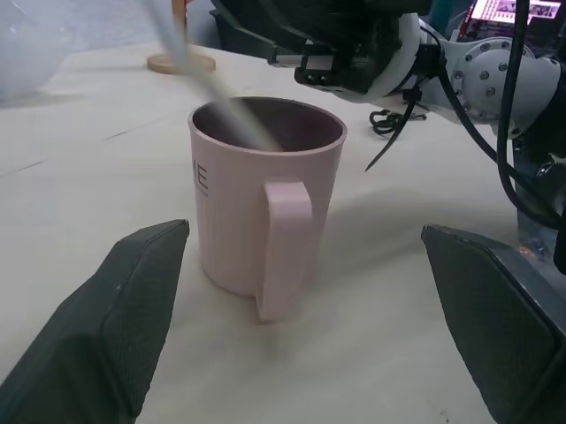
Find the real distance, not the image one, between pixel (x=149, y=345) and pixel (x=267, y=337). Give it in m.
0.120 m.
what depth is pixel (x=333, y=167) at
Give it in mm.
180 mm.
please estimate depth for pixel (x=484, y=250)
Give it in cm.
7.4 cm.
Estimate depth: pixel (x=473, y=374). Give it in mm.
78 mm.
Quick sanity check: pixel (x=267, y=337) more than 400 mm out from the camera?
No.
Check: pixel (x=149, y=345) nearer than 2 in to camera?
No.
